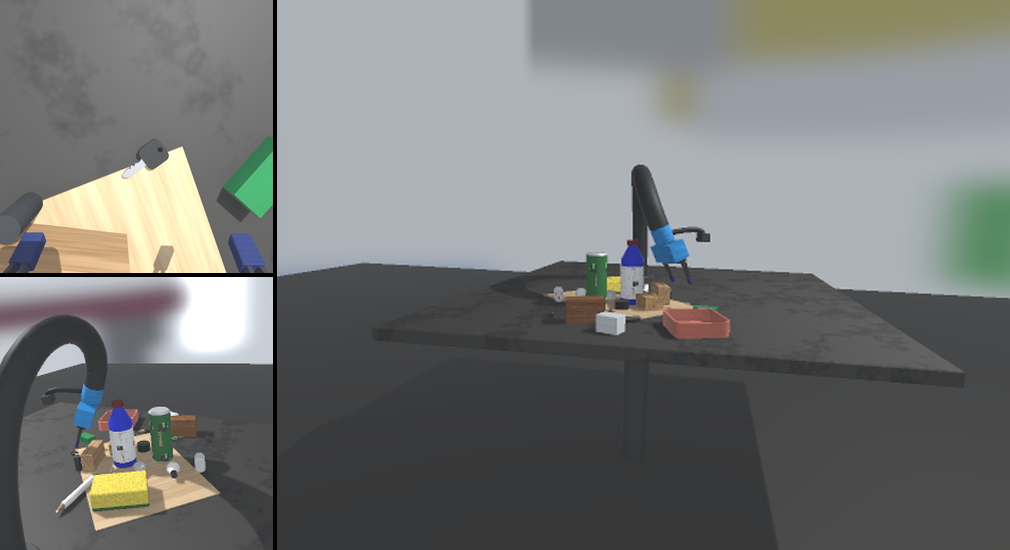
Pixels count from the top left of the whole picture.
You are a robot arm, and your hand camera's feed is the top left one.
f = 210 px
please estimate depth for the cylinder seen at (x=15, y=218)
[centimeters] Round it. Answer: 12 centimeters
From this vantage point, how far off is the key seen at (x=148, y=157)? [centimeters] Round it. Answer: 16 centimeters
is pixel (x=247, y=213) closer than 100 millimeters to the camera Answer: Nope
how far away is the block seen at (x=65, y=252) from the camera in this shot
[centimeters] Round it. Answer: 14 centimeters
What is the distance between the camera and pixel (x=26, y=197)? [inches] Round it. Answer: 6 inches
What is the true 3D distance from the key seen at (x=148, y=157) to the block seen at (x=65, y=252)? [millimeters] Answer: 83 millimeters
